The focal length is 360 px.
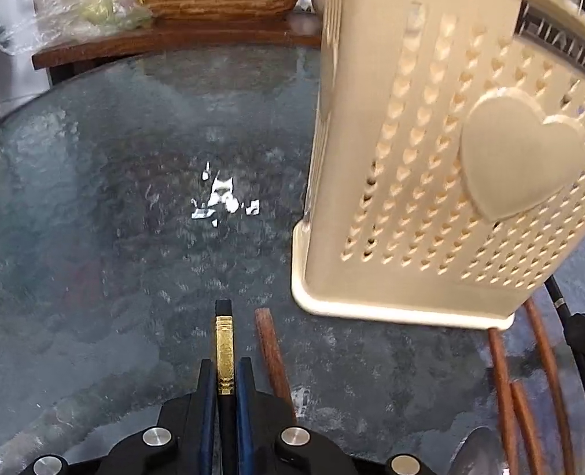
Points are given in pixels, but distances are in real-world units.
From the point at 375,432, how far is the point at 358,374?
28 mm

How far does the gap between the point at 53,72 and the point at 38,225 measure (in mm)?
669

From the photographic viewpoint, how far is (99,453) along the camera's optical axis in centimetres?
10.2

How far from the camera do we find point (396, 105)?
94mm

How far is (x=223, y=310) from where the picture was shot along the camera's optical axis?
133 mm

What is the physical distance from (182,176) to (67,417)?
170 mm

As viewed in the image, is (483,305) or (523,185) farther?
(483,305)

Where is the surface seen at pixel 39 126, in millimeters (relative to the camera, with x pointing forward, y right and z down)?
(279, -247, -122)

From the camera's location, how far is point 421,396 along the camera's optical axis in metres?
0.143

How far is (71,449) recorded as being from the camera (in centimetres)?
10.0

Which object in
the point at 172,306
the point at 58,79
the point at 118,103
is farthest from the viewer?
the point at 58,79

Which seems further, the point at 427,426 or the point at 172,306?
the point at 172,306

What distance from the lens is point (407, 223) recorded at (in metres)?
0.126

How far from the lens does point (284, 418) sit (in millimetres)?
85

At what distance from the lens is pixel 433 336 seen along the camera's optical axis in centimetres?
16.8

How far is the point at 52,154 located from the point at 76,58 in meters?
0.494

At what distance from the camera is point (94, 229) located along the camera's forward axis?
0.186 meters

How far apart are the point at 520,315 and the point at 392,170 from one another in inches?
6.01

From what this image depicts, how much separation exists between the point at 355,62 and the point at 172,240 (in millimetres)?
141

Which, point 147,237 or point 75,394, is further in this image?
point 147,237

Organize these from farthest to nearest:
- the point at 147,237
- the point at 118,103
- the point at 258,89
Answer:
the point at 258,89, the point at 118,103, the point at 147,237

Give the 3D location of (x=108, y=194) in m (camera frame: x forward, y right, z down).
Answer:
(0.212, -0.120, -0.031)

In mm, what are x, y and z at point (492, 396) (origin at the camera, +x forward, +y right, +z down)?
(147, 106, 75)
